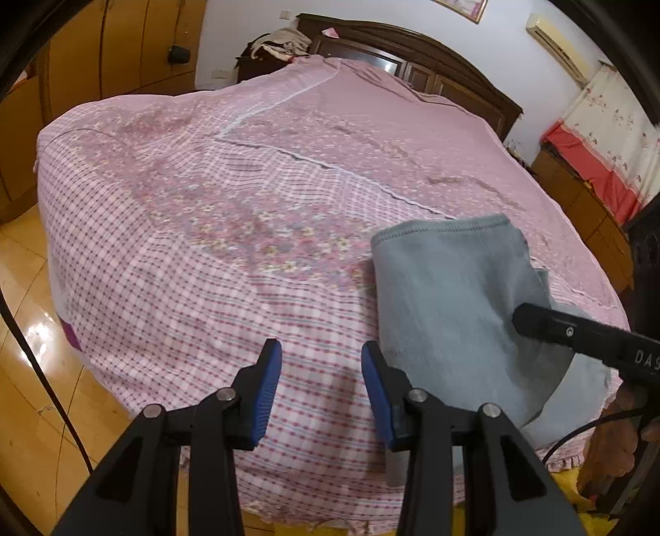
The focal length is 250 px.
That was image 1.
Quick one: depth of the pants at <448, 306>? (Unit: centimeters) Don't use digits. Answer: fourteen centimetres
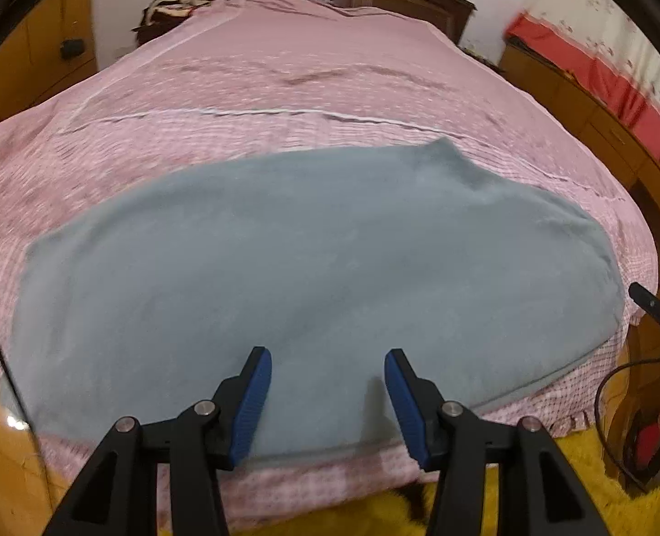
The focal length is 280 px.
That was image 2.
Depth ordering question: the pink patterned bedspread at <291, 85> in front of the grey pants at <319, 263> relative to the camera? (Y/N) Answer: N
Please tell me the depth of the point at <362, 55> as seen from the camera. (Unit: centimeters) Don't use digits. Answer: forty-three centimetres
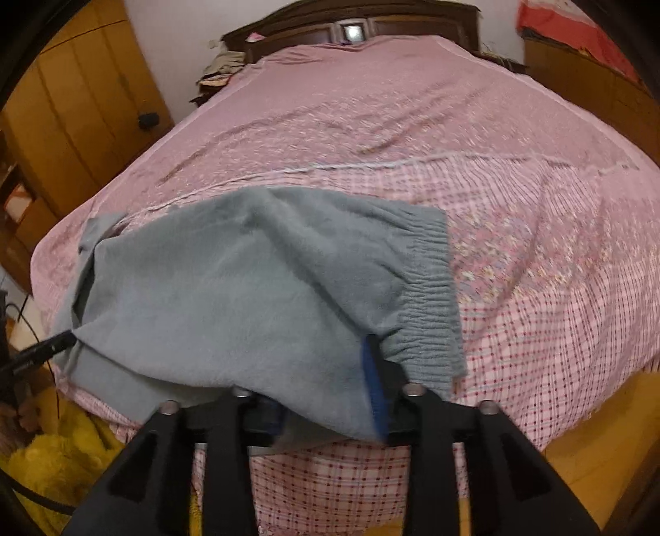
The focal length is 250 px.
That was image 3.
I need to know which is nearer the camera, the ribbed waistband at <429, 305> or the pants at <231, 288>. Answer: the ribbed waistband
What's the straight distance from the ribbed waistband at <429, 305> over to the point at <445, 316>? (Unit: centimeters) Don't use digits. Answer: one centimetre
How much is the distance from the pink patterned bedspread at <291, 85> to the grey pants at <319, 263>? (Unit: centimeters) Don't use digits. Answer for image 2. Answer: twenty-five centimetres
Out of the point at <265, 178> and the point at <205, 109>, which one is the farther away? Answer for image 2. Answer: the point at <205, 109>
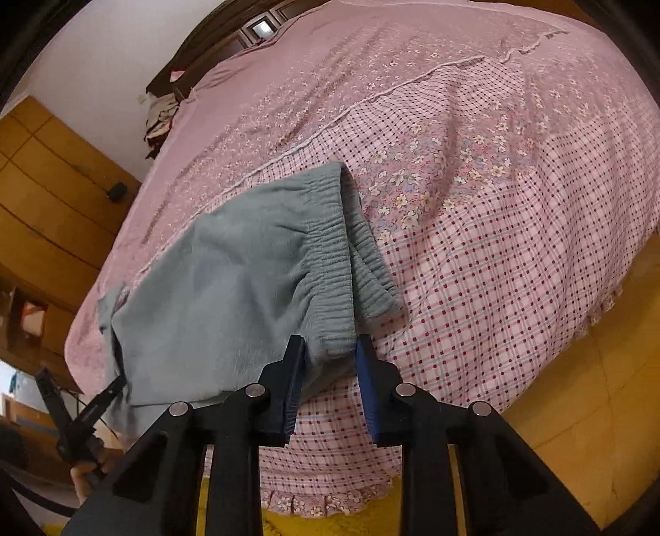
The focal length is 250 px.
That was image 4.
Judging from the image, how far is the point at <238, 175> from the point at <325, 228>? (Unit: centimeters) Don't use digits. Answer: nineteen centimetres
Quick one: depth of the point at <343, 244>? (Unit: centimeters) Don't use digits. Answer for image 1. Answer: twenty centimetres
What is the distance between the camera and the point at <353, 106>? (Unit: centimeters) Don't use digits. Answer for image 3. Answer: thirty-four centimetres
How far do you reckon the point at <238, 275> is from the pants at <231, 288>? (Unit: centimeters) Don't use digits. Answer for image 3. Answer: one centimetre
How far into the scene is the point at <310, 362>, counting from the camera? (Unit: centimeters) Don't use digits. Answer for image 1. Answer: fourteen centimetres
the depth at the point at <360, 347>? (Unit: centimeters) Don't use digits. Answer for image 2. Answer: thirteen centimetres
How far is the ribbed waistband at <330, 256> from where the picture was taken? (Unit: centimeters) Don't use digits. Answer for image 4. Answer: fourteen centimetres
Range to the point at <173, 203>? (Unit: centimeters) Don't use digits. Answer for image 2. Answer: fourteen centimetres
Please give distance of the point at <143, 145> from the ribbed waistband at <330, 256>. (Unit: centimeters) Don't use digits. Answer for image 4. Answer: two hundred eighty-four centimetres
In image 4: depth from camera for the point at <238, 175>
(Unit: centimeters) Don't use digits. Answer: twenty-seven centimetres
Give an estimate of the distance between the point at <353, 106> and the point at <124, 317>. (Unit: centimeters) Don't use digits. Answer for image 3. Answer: forty-three centimetres
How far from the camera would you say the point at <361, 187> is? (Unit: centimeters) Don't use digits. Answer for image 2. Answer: eighteen centimetres
